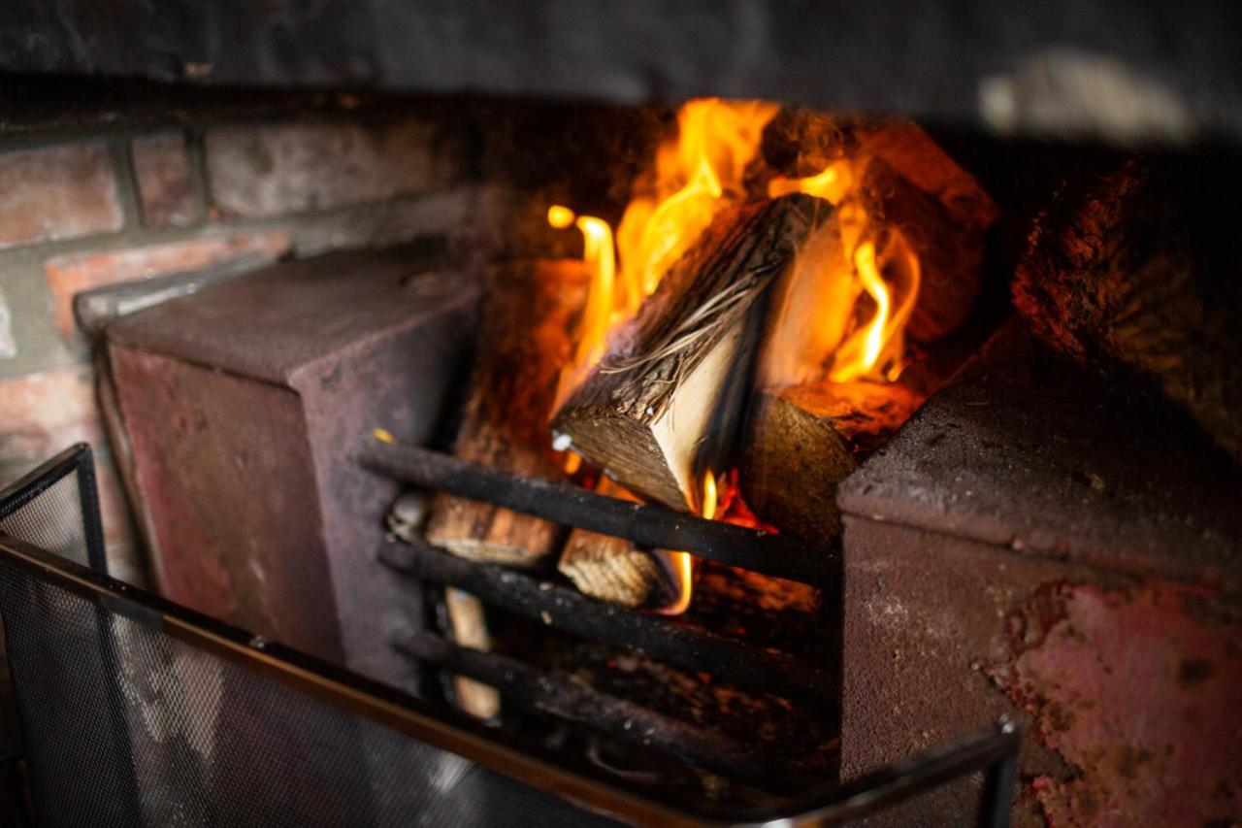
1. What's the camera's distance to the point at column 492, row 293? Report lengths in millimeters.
954 mm
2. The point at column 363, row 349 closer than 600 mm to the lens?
no
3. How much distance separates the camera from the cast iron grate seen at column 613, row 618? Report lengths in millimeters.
801 mm
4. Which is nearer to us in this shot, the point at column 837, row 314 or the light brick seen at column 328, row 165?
the point at column 837, row 314
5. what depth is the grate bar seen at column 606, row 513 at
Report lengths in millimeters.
770 mm
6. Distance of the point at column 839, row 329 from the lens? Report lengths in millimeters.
831 mm
